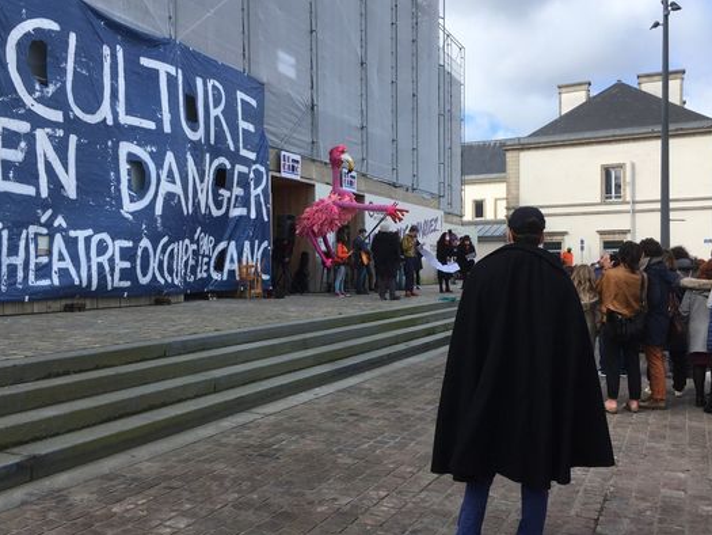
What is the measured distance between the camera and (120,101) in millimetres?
10978

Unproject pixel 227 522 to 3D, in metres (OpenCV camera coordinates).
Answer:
(-0.74, 1.46, 3.81)

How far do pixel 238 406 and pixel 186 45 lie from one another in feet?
29.8

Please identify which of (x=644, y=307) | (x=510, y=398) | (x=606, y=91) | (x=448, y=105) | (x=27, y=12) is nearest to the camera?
(x=510, y=398)

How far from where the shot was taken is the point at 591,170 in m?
46.8

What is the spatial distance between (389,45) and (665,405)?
18.0 m

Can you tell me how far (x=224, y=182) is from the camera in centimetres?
1375

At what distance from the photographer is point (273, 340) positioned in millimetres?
8342

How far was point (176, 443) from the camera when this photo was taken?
212 inches

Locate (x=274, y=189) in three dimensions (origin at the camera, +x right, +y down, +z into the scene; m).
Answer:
(-2.20, -2.11, 17.91)

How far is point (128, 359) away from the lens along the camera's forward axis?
20.4 feet

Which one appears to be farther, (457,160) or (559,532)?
(457,160)

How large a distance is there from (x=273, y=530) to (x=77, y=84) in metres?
8.64

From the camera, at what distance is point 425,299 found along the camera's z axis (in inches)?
601

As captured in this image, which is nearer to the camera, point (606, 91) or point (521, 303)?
point (521, 303)

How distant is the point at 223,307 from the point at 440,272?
8008 millimetres

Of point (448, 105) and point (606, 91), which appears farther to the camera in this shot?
point (606, 91)

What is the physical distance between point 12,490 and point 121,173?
7611 mm

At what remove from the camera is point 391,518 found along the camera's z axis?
3.96 meters

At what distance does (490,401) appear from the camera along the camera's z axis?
3021mm

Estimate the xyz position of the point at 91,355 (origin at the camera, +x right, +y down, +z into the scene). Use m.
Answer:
(-2.34, 0.77, 5.85)

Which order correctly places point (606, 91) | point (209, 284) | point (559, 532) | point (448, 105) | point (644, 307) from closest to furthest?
point (559, 532), point (644, 307), point (209, 284), point (448, 105), point (606, 91)

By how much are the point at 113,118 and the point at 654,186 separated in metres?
41.4
